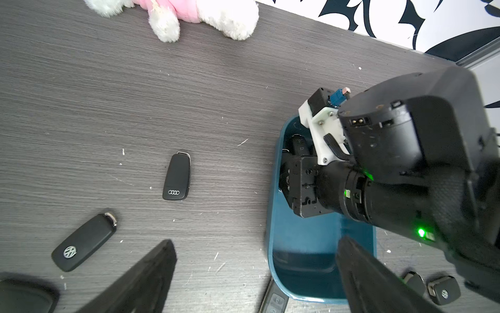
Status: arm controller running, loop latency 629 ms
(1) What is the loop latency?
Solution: 629 ms
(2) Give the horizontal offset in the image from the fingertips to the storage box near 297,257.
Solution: That's 0.073 m right.
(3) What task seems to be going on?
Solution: Sorting car keys into a bin
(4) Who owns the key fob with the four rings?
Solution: I can't tell who owns it from the photo.
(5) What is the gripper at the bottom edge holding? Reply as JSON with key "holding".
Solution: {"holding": null}
